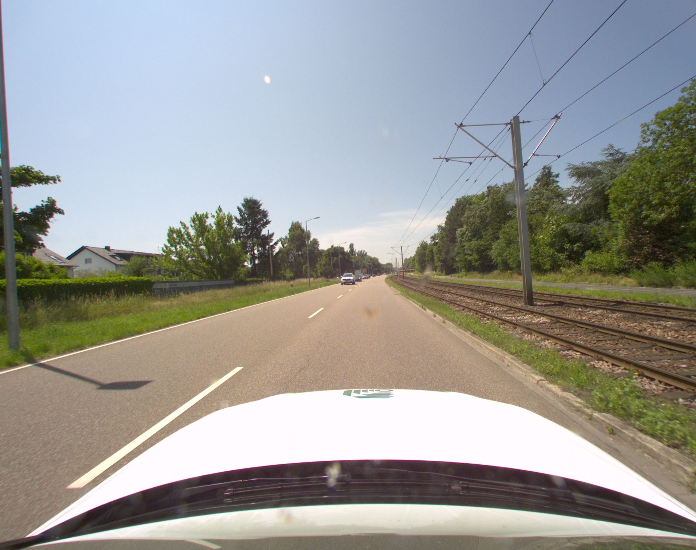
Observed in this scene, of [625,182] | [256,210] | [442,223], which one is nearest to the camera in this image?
[625,182]

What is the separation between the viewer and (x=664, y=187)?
56.1 ft

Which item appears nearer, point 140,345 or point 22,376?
point 22,376

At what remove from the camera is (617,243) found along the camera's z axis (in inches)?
809

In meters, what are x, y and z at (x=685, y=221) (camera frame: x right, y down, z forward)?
(19.07, -2.95, 16.43)

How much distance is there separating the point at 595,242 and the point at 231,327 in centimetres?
2908

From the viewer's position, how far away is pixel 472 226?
46334 mm

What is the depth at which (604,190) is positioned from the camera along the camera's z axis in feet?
75.9

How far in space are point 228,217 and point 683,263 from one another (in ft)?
143

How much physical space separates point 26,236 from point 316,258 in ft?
191

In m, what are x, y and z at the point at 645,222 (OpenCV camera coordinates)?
(16.96, -2.96, 16.73)

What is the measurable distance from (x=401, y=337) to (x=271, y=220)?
5707cm

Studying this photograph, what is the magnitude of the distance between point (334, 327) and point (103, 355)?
5.13 metres

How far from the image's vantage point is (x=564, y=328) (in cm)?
734

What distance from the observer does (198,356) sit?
6.21 meters

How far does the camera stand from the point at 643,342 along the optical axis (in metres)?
5.51

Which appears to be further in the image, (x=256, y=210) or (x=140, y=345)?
(x=256, y=210)

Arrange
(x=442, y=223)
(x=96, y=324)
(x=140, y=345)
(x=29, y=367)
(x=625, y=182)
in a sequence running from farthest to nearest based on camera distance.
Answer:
(x=442, y=223) > (x=625, y=182) > (x=96, y=324) > (x=140, y=345) > (x=29, y=367)

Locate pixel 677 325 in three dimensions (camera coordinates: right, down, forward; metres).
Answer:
(7.18, 1.10, 6.38)

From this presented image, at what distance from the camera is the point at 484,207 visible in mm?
44247

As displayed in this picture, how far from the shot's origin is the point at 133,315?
42.3ft

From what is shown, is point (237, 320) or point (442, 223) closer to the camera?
point (237, 320)

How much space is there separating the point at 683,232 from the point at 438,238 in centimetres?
5402
